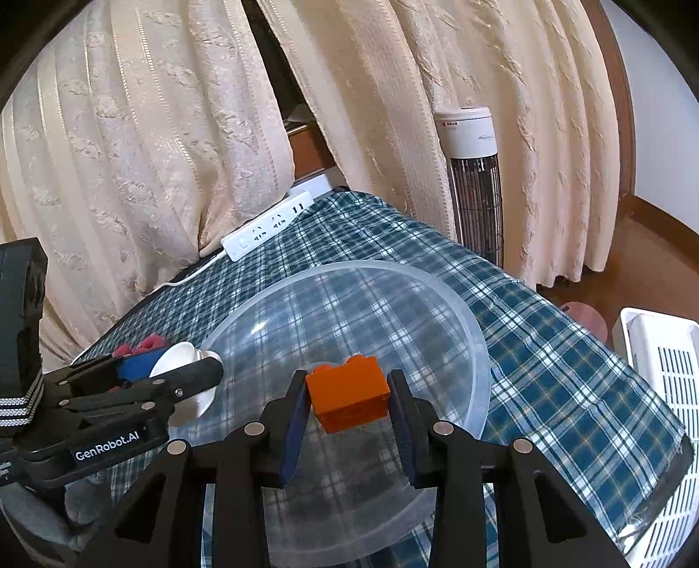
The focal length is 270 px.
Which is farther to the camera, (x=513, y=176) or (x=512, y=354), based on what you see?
(x=513, y=176)

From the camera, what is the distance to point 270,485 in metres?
0.062

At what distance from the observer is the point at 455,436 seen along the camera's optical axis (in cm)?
7.1

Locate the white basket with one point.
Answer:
(664, 372)

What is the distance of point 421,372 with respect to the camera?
0.552ft

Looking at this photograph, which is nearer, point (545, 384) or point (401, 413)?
point (401, 413)

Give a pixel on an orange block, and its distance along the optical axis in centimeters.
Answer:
(348, 391), 10.4 centimeters

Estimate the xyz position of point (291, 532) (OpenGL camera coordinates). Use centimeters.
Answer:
(-3.4, -12.8, -11.1)

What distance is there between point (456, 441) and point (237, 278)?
383 mm

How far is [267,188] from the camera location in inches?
16.00

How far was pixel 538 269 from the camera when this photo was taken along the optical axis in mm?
861

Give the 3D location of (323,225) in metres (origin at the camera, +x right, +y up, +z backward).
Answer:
(-0.043, 0.127, -0.401)

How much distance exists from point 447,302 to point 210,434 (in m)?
0.207

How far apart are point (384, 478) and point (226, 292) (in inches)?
12.93

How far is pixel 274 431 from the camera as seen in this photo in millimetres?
77

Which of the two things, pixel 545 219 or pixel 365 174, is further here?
pixel 545 219

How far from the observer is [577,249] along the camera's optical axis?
0.819 m

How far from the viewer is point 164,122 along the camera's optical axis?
12.68 inches

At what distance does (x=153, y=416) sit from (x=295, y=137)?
0.555 meters
